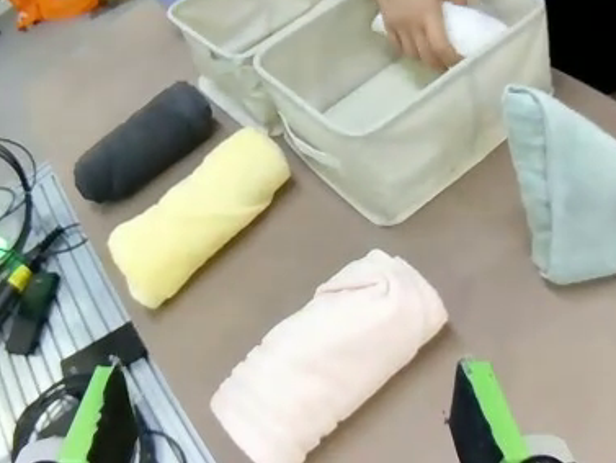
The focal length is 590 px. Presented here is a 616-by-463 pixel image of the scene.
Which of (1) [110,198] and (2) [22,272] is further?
(2) [22,272]

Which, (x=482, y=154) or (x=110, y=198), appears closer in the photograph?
(x=482, y=154)

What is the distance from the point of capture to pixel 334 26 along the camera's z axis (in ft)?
2.290

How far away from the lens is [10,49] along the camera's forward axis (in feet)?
10.943

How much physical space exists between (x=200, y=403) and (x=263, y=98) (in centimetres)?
37.3

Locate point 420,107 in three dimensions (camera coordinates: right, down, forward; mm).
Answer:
(105, -115, 537)

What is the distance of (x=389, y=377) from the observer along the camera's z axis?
20.00 inches

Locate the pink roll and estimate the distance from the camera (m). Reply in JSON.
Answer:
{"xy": [330, 360], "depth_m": 0.478}

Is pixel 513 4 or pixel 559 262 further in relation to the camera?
pixel 513 4

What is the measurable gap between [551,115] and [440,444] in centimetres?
28.8

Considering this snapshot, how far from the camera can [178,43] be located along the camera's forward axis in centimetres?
99.1

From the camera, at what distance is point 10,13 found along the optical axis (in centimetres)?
375.2

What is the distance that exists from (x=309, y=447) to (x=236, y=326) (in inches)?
6.91

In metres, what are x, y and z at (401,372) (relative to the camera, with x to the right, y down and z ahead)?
(0.086, 0.130, 0.534)

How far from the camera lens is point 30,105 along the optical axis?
3.422 feet

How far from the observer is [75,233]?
0.997m

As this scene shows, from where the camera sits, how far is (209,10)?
0.832m

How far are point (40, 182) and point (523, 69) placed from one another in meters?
0.950
